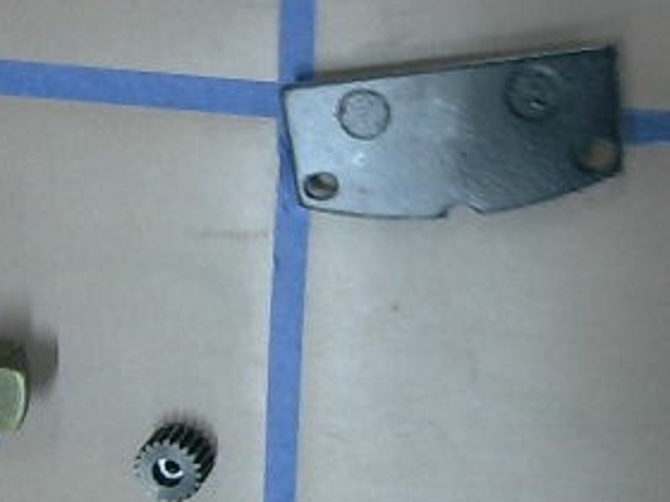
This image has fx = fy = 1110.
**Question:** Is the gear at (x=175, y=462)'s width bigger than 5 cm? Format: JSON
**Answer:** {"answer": false}

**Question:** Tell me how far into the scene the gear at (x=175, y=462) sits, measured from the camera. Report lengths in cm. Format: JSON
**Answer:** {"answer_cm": 33.2}

